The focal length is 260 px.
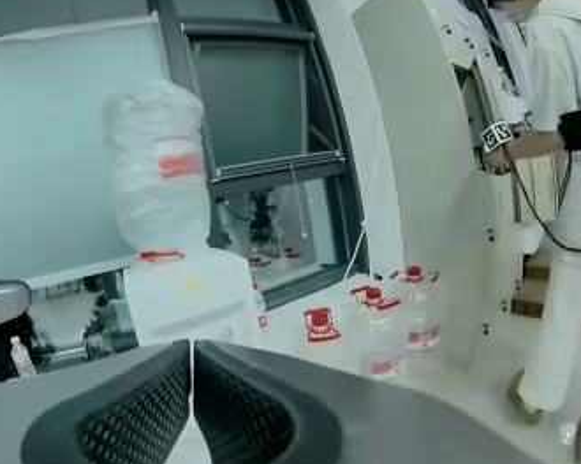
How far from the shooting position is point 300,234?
198.3cm

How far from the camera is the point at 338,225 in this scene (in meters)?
1.930

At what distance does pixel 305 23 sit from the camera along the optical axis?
1.607 m

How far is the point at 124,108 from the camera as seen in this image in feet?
1.693

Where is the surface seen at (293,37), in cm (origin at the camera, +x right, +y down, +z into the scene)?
(9.5, -121.2, 150.0)

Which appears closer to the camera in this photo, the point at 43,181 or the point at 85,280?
the point at 43,181

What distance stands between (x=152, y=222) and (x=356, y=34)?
1589mm

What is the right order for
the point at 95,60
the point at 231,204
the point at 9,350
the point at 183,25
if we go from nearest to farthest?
the point at 9,350
the point at 95,60
the point at 183,25
the point at 231,204

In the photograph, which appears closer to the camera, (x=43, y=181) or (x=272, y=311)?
(x=43, y=181)

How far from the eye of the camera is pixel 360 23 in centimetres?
136.3

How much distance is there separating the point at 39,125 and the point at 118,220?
31.95 inches

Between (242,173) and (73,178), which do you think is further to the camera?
(242,173)

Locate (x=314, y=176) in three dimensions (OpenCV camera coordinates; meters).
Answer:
(0.145, -0.320, 1.606)

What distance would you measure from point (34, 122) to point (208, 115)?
902mm

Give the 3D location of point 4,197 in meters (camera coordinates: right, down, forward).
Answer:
(-1.221, -0.131, 0.718)

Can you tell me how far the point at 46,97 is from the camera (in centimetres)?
78.5

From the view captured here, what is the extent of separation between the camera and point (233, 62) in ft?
4.551

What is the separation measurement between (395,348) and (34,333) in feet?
5.514

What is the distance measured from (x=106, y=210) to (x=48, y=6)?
1268mm

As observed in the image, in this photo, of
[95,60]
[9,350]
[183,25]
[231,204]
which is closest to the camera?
[9,350]

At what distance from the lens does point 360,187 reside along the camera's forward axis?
173.3 cm

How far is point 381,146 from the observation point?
153.7 cm

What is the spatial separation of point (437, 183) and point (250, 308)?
113.0 cm
